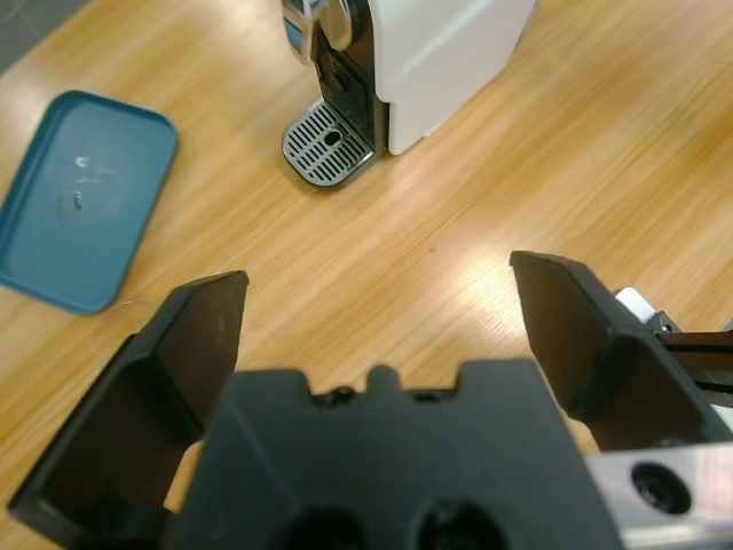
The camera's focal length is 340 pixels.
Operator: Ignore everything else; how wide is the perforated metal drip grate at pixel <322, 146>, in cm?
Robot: 8.4 cm
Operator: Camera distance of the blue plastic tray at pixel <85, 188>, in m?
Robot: 0.381 m
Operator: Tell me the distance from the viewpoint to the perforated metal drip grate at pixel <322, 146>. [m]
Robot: 0.363 m
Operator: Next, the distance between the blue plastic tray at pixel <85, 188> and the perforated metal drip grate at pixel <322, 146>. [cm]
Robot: 27.6 cm
